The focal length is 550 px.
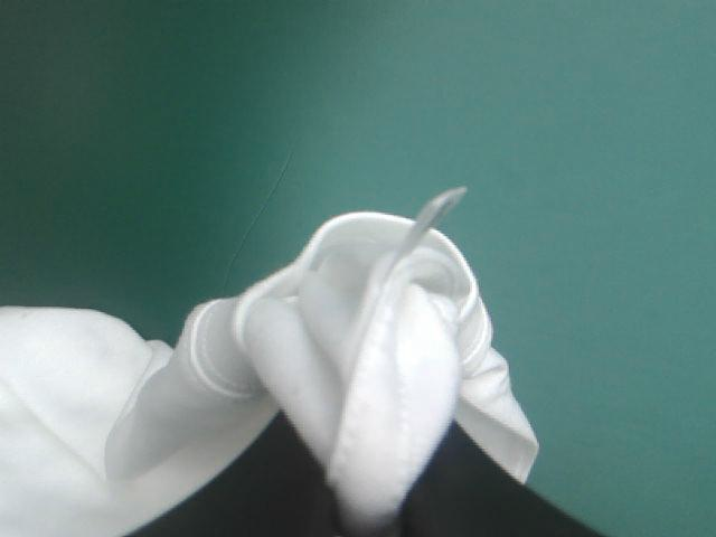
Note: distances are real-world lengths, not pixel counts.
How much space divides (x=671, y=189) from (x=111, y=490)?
29.5cm

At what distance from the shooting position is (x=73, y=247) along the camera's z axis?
0.286 m

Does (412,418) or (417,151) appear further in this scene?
(417,151)

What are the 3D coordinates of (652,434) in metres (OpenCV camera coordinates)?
(0.136, 0.088, 0.256)

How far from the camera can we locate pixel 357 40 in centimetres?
30.4

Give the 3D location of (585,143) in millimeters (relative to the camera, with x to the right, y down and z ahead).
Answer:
(118, -51, 286)

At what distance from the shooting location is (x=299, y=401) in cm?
9.3

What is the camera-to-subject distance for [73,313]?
0.269 metres

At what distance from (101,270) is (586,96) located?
0.266 m

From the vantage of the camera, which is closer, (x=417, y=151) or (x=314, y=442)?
(x=314, y=442)

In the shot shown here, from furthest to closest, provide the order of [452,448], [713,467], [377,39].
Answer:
[377,39]
[713,467]
[452,448]

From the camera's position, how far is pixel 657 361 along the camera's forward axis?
0.262 metres

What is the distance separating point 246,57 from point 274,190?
0.078 m

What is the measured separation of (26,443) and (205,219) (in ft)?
0.413

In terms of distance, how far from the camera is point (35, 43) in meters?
0.311

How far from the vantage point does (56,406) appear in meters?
0.245

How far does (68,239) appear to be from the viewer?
287mm

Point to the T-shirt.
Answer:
[382,348]
